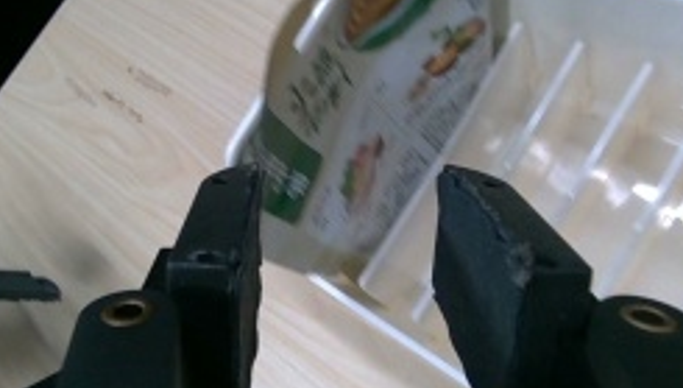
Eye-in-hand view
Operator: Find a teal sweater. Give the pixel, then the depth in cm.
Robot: Not in this picture
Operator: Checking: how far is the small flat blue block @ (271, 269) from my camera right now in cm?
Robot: Not in the image
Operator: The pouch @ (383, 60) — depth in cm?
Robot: 18.4 centimeters
